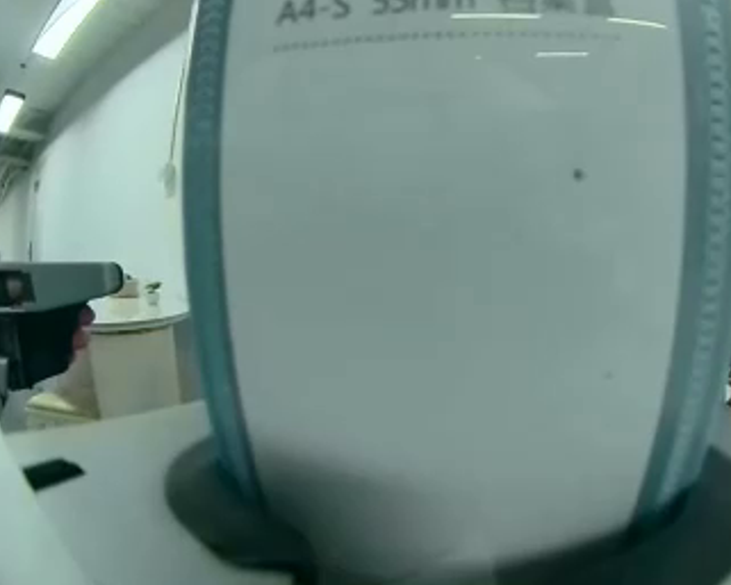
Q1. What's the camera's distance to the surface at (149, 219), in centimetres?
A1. about 168.6 centimetres

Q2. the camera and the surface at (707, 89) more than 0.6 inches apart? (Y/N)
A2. Y

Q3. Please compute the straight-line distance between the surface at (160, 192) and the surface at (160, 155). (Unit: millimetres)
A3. about 192 millimetres

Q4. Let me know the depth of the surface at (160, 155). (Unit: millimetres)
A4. about 1612 millimetres

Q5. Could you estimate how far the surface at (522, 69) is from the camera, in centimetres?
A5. about 3.6 centimetres

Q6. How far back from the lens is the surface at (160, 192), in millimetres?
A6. about 1612 millimetres

